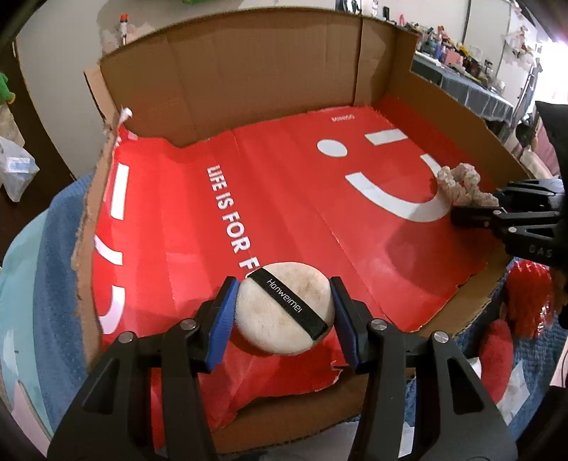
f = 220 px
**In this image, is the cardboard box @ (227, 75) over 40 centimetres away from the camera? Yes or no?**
No

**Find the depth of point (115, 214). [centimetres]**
11.9

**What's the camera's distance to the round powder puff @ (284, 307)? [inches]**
4.0

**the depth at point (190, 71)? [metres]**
0.154

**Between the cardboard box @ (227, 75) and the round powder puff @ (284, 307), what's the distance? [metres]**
0.210

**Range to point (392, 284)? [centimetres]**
13.0

